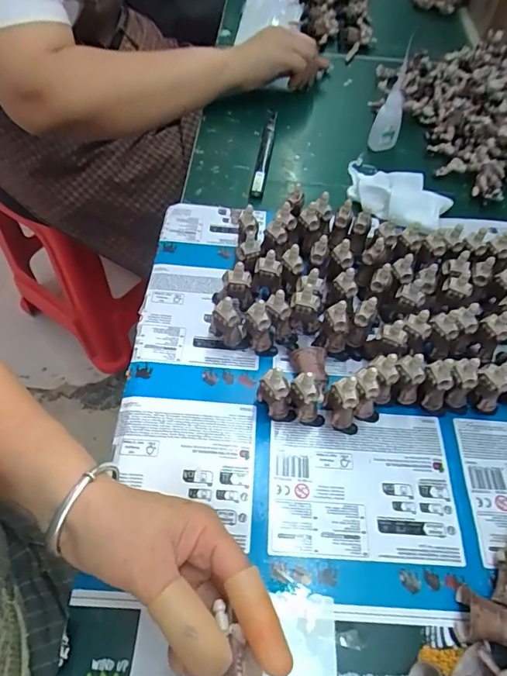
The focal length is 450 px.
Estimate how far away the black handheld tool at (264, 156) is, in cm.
55.6
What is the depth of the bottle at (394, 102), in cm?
52.5
